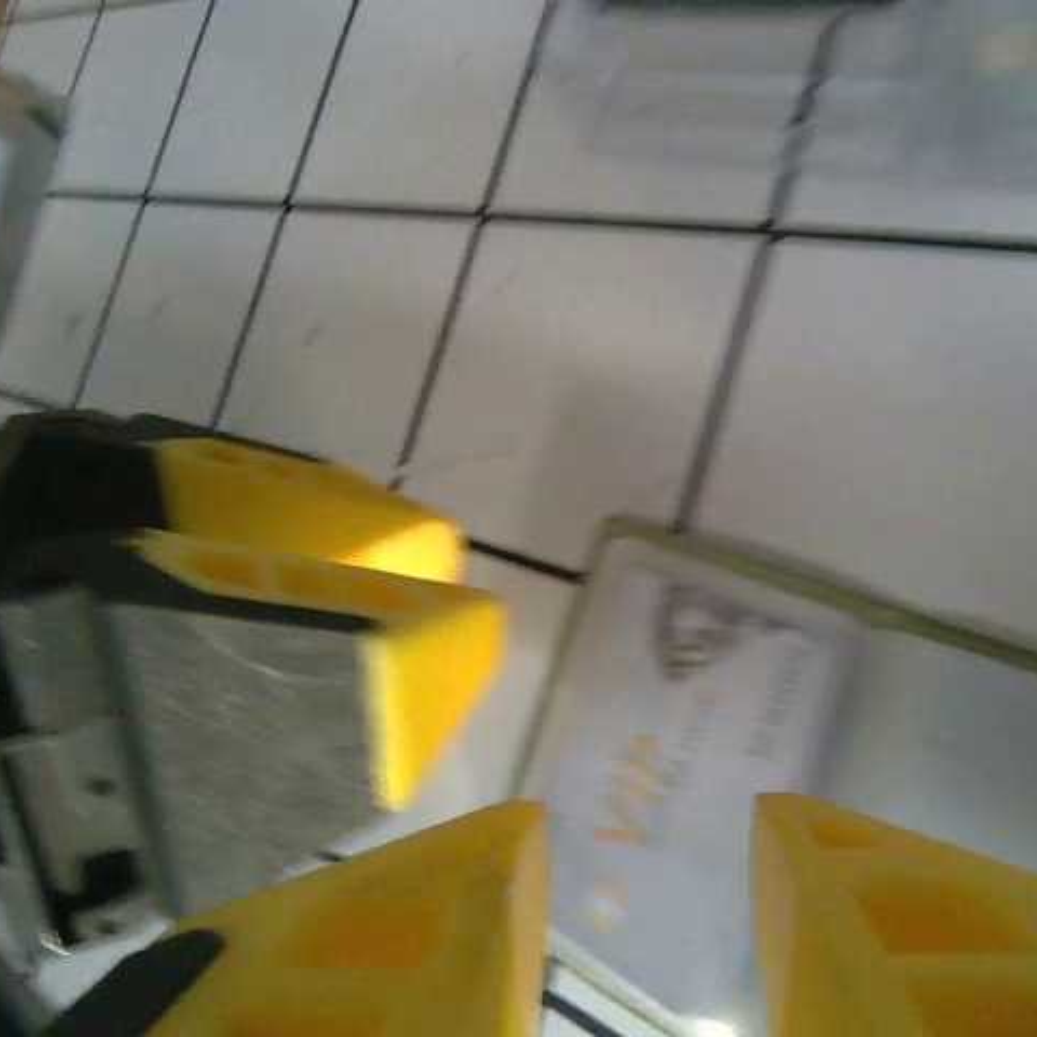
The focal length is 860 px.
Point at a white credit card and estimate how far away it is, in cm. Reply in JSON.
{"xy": [698, 690], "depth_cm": 19.4}
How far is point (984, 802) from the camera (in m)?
0.16
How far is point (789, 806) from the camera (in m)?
0.09
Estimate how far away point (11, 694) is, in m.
0.12
